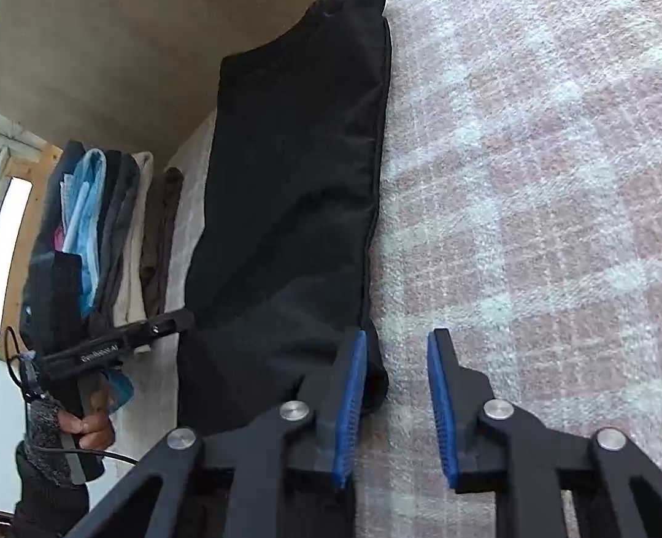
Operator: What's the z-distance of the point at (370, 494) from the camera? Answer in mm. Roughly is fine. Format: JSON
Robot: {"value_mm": 168}
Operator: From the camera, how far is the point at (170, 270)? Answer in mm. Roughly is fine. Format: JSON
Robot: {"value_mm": 465}
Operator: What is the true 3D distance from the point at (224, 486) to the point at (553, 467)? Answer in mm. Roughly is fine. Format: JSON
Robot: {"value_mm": 67}
